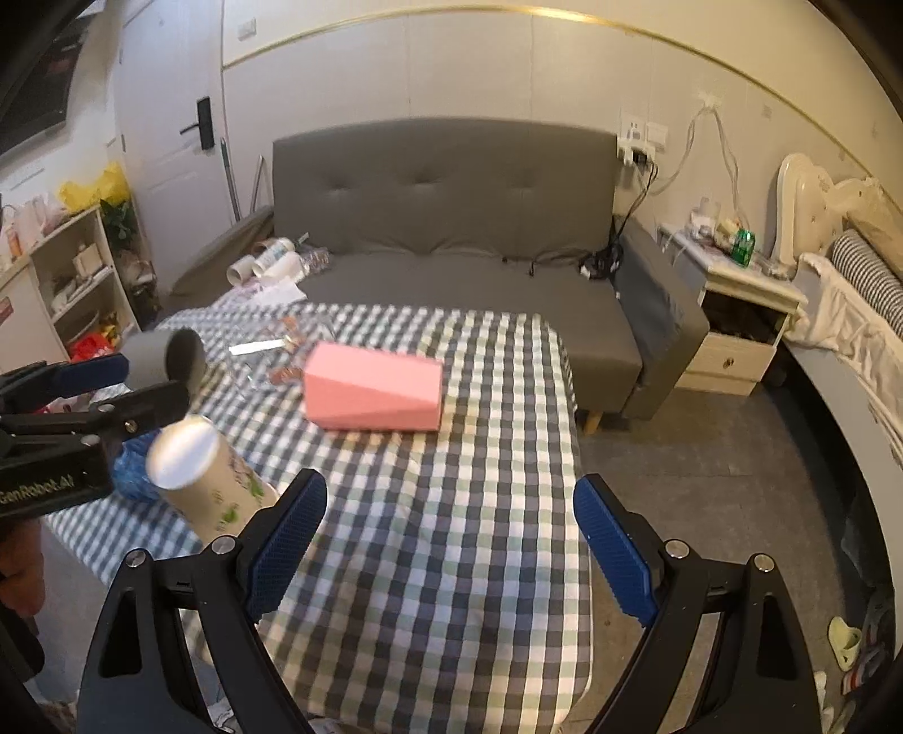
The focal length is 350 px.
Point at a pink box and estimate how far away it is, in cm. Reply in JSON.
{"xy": [353, 385], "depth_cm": 23.0}
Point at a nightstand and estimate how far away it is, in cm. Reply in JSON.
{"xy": [748, 306], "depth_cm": 80.8}
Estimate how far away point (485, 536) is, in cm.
20.3
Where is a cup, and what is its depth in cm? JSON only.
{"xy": [198, 472], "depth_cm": 14.0}
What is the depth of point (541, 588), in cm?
17.4
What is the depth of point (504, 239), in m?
0.99
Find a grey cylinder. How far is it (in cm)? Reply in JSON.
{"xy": [161, 355], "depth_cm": 24.9}
